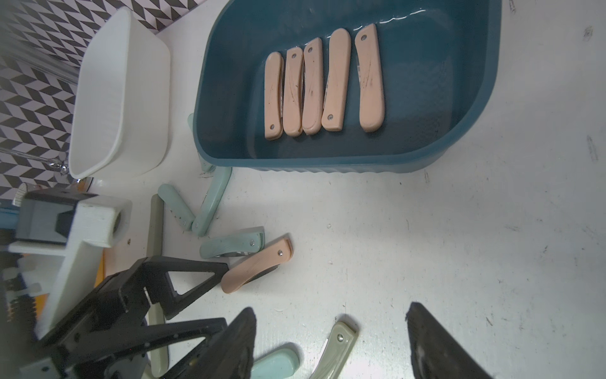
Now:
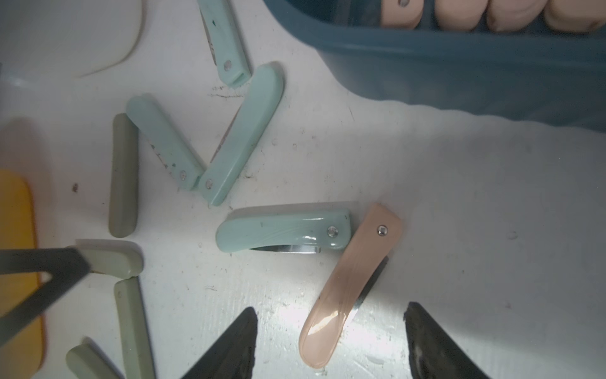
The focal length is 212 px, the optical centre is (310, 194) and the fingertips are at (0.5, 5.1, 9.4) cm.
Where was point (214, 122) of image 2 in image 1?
[200, 191]
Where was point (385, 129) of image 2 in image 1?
[276, 184]
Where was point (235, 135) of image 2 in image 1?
[209, 196]
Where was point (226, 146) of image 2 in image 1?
[205, 203]
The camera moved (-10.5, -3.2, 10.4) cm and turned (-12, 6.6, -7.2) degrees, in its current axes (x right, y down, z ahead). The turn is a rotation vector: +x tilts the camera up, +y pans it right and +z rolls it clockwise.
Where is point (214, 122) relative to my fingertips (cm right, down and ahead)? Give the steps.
In image 1: (200, 191)
Lens distortion: small
Without the rotation = (200, 191) rotated by (12, -6.6, 7.2) degrees = (167, 127)
Shift in x = 167 − 214 = -47 px
Pixels from centre = 167 − 310 = -143 px
Depth = (focal length × move right − pixels from centre × move ahead) / shift = (212 × (-10.5) − (-143) × 10.4) / (-47) = (-2226 − (-1487.2)) / (-47) = -738.8 / (-47) = 15.7 cm
Right of the camera ≈ -7.1 cm
Down from the camera ≈ -5.0 cm
Offset = (right, down, depth) − fingertips = (-7.1, -5.0, 15.7) − (0.5, 5.1, 9.4) = (-7.6, -10.1, 6.3) cm
Between the fingers? no
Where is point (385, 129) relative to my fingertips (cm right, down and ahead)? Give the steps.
In image 1: (276, 184)
Lens distortion: small
Without the rotation = (276, 184) rotated by (12, -6.6, 7.2) degrees = (253, 131)
Shift in x = 253 − 385 = -132 px
Pixels from centre = 253 − 310 = -57 px
Depth = (focal length × move right − pixels from centre × move ahead) / shift = (212 × (-10.5) − (-57) × 10.4) / (-132) = (-2226 − (-592.8)) / (-132) = -1633.2 / (-132) = 12.4 cm
Right of the camera ≈ 4.4 cm
Down from the camera ≈ -3.5 cm
Offset = (right, down, depth) − fingertips = (4.4, -3.5, 12.4) − (0.5, 5.1, 9.4) = (3.9, -8.6, 3.0) cm
Between the fingers? no
